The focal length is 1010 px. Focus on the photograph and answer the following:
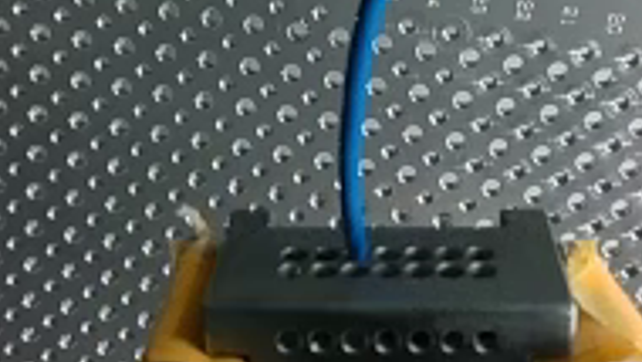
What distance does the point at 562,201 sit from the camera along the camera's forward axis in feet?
1.538

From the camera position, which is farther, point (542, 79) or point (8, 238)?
point (8, 238)

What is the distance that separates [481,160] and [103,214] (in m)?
0.188

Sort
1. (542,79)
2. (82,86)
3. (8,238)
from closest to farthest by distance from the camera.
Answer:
(542,79) → (82,86) → (8,238)

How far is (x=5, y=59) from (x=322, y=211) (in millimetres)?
167

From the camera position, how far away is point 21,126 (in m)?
0.500

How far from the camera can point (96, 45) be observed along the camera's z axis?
0.479 meters

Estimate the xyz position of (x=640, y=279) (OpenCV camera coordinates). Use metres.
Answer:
(0.150, 0.046, 0.476)

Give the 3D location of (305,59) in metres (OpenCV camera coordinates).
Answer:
(-0.007, -0.056, 0.465)

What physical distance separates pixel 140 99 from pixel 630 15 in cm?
22.8

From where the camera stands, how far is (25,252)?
20.58 inches

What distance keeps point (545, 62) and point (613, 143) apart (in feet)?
0.163

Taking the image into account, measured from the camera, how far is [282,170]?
486mm

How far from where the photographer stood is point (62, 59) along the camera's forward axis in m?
0.485

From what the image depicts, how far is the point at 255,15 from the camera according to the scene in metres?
0.462

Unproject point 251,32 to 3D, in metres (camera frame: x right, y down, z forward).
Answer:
(-0.032, -0.068, 0.465)

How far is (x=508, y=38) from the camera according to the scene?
1.467ft

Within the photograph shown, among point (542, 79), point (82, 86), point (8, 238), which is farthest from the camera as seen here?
point (8, 238)

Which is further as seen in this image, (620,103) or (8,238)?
(8,238)

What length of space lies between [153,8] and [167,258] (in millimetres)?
125

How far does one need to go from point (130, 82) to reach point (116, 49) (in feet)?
0.056

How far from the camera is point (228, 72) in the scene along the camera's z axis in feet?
1.553
